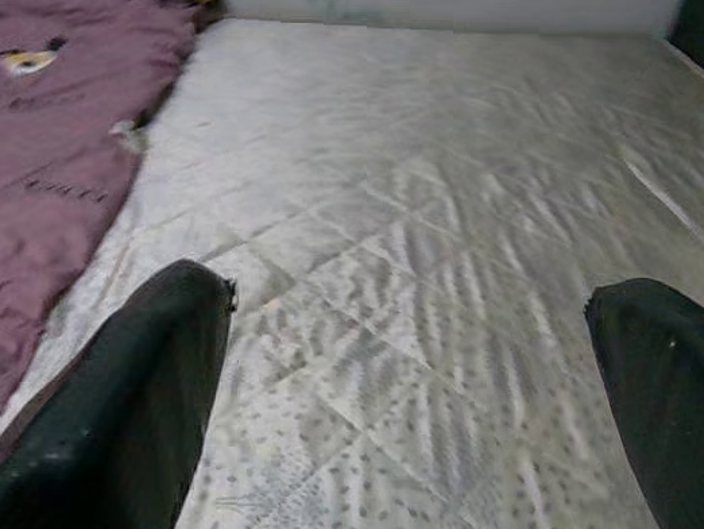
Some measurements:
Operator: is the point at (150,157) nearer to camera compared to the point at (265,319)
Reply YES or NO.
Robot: NO.
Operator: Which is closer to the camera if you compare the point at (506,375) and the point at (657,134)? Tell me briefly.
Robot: Pretty sure it's the point at (506,375).
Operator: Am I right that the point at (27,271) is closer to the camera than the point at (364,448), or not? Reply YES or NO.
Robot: NO.
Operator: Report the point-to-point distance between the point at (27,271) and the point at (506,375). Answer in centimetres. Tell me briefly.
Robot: About 51.9 cm, straight-line.
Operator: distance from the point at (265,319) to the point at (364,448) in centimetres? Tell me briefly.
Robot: About 18.4 cm, straight-line.
